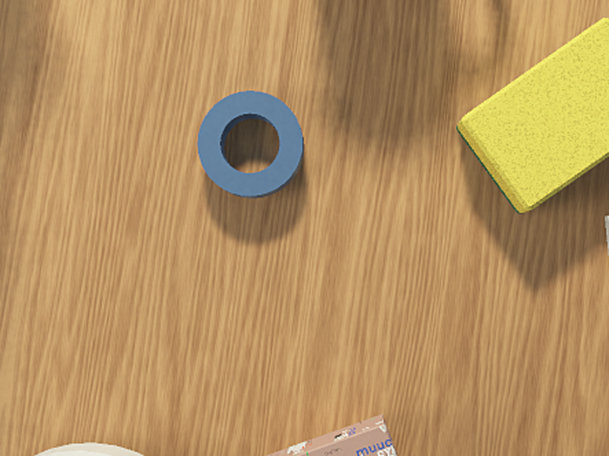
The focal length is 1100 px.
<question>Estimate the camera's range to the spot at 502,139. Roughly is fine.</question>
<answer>Approx. 566 millimetres.</answer>
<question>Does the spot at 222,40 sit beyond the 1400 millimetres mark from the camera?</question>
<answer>No.</answer>
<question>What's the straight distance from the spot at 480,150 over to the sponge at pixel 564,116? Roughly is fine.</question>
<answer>Approx. 45 millimetres.</answer>
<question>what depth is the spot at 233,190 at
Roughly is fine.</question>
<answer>Approx. 586 millimetres.</answer>
